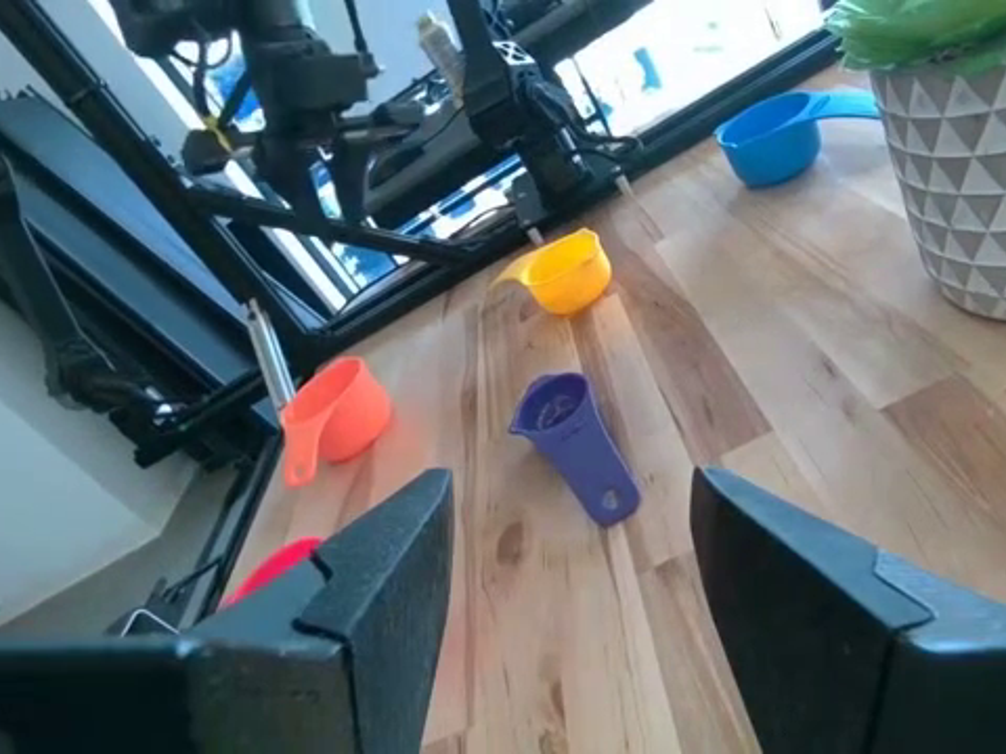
How far does the camera sit from the orange cup at (x=338, y=411)? Answer in a sentence.
The orange cup at (x=338, y=411) lies at roughly 55.9 cm from the camera.
Is the orange cup at (x=338, y=411) small enough across to fit a 5.5 cm opening? (yes/no)
No
What is the Euclidean distance between the purple cup at (x=556, y=419) and the yellow cup at (x=560, y=271)? Answer in a sentence.
The Euclidean distance from the purple cup at (x=556, y=419) to the yellow cup at (x=560, y=271) measures 18.9 cm.
Checking: how far is the yellow cup at (x=560, y=271) from my camera right now? Answer in a sentence.
The scene depth at the yellow cup at (x=560, y=271) is 58.4 cm.
What's the camera depth reading for the purple cup at (x=556, y=419)? Answer in a sentence.
From the viewpoint of this photo, the purple cup at (x=556, y=419) is 43.8 cm away.
